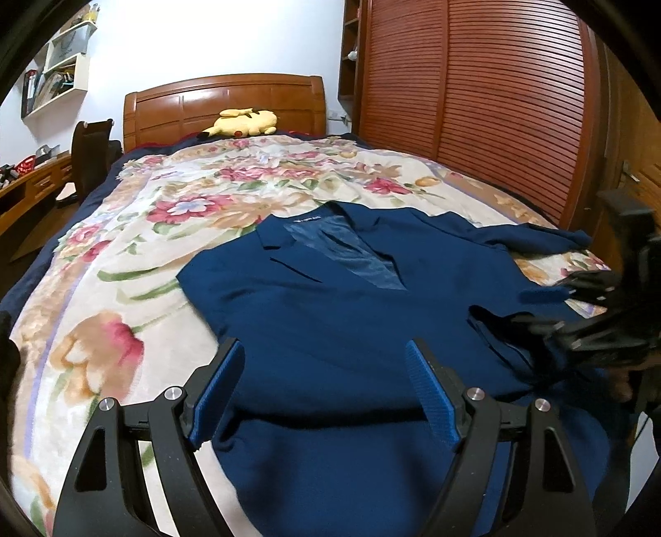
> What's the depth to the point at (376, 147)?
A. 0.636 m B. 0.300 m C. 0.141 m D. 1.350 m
D.
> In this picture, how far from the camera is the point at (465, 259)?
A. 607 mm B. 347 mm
B.
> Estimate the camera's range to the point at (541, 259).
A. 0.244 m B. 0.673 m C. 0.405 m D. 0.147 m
C.
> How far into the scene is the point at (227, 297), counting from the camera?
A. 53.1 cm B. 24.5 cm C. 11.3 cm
B.
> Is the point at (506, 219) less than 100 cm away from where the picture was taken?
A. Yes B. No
A.
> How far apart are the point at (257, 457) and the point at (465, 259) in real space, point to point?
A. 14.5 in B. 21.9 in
A.
